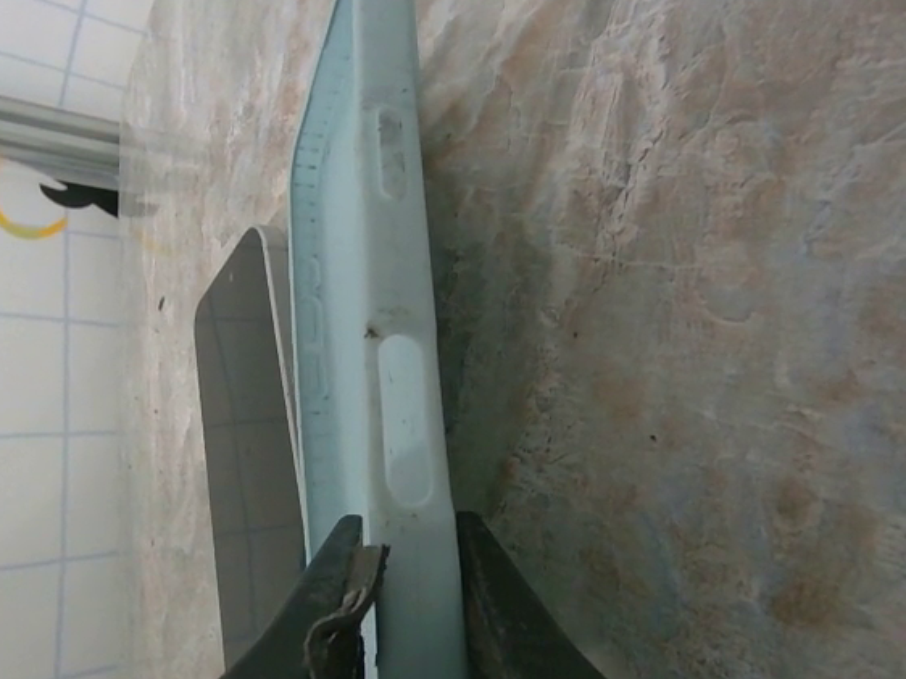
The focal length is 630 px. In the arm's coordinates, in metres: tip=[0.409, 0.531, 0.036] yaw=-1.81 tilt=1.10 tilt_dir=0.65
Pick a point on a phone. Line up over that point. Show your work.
Phone: pixel (253, 465)
Spot straight below the gripper: (520, 533)
Gap right in the image ≈ -0.096 m
Gap up in the image ≈ 0.005 m
Image right, in the arm's axes = (cos(yaw), sin(yaw)) = (cos(-1.81), sin(-1.81)) = (-0.237, -0.972)
Image up, in the arm's axes = (-sin(yaw), cos(yaw)) = (0.972, -0.237)
Move = gap right × image right + gap up × image up = -0.096 × (-0.237, -0.972) + 0.005 × (0.972, -0.237) = (0.028, 0.092) m
Goal = tip + move = (0.409, 0.531) + (0.028, 0.092) = (0.437, 0.623) m
Distance to move = √(0.028² + 0.092²) = 0.096 m
Lined up before moving (within 0.02 m)? 0.096 ≥ 0.02, so no
